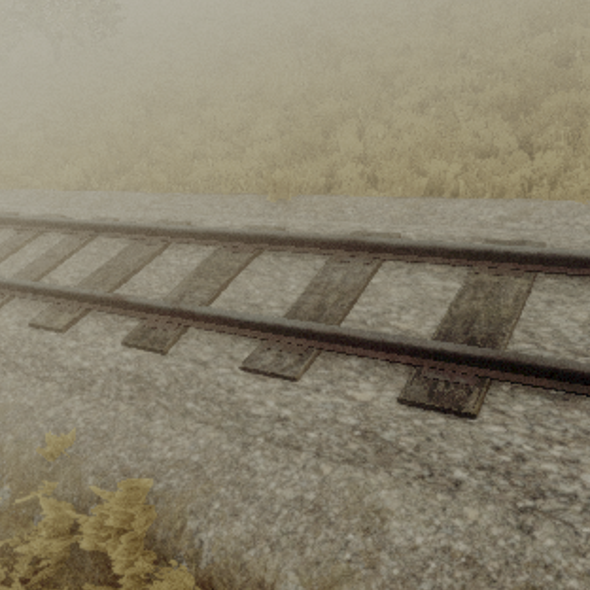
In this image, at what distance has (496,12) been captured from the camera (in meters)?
15.9

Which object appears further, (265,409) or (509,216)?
(509,216)

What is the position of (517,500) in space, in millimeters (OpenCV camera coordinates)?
(1370, 1299, 3847)

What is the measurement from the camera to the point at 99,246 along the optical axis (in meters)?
7.92

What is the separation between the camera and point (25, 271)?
24.6 ft

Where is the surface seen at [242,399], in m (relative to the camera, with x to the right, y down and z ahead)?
(-0.44, 0.88, 4.89)

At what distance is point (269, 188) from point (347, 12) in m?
14.0

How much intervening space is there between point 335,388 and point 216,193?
5610 mm

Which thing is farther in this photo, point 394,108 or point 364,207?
point 394,108

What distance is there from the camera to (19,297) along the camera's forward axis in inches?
272

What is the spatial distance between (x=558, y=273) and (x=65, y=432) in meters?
4.51

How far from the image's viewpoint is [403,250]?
20.5 feet

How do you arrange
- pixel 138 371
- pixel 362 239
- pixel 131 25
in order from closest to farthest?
pixel 138 371, pixel 362 239, pixel 131 25

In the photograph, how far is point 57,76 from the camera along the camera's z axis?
21.0 meters

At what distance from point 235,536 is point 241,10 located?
24540mm

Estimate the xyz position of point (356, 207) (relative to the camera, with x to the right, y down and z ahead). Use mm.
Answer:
(721, -1052, 7998)

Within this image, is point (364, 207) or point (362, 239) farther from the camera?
point (364, 207)

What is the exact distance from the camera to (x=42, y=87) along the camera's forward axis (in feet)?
71.2

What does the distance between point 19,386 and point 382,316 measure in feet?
11.8

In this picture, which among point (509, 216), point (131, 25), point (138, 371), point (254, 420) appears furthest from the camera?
point (131, 25)

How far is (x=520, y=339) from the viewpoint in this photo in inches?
198

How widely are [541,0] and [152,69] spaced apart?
416 inches

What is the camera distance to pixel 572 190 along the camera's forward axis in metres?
7.88
